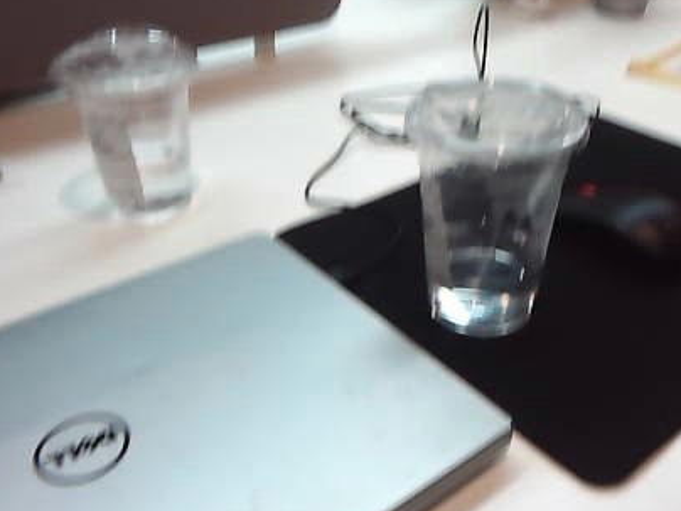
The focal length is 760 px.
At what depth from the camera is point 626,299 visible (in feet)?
1.518

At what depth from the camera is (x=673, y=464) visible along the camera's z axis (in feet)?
1.165

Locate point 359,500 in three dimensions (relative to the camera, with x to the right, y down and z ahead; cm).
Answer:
(0.8, 10.4, 32.4)

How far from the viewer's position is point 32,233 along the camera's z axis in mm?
558

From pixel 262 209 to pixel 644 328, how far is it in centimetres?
28.5

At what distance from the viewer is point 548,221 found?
0.408 meters

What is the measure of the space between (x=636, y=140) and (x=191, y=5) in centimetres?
45.6

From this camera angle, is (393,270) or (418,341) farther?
(393,270)

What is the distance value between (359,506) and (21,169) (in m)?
0.452

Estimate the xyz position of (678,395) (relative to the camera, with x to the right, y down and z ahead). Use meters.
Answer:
(0.178, 0.074, 0.392)

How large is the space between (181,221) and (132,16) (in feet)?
0.975

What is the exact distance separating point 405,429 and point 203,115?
1.516 feet

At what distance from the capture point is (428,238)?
42.9 cm

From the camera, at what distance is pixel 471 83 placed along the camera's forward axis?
420mm

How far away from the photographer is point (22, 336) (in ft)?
1.393

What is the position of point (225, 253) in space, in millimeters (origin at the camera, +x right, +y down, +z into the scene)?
(-72, -1, 488)

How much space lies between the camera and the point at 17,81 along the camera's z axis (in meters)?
0.733

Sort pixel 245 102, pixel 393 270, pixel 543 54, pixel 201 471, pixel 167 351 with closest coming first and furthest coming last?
1. pixel 201 471
2. pixel 167 351
3. pixel 393 270
4. pixel 245 102
5. pixel 543 54

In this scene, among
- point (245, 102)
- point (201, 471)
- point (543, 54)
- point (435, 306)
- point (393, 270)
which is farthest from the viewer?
point (543, 54)

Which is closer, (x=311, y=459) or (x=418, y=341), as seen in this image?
(x=311, y=459)

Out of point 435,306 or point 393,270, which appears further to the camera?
point 393,270

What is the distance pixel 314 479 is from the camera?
0.334 meters

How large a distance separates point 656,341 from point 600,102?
0.379m
